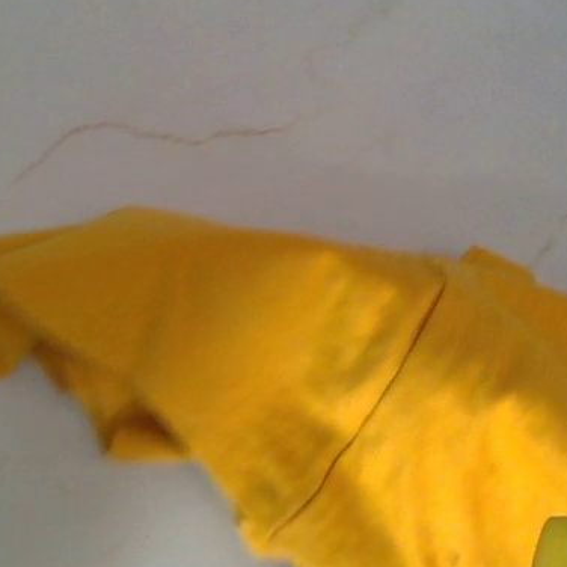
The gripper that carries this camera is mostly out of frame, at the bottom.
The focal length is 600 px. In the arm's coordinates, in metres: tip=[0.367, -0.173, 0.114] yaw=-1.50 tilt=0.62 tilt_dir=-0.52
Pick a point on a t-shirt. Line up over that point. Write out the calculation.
T-shirt: at (350, 376)
Spot straight below the gripper: (126, 464)
Error right in the picture ≈ 0.048 m
Error up in the picture ≈ 0.027 m
Picture right, in the arm's axes = (cos(yaw), sin(yaw)) = (cos(-1.50), sin(-1.50)) = (0.071, -0.997)
Picture up, in the arm's axes = (-sin(yaw), cos(yaw)) = (0.997, 0.071)
Move = error right * picture right + error up * picture up = 0.048 * (0.071, -0.997) + 0.027 * (0.997, 0.071) = (0.030, -0.046) m
Target = tip + move = (0.367, -0.173) + (0.030, -0.046) = (0.397, -0.219) m
Length of the move = sqrt(0.030^2 + (-0.046)^2) = 0.055 m
Lined up before moving (within 0.02 m)? 0.055 >= 0.02, so no
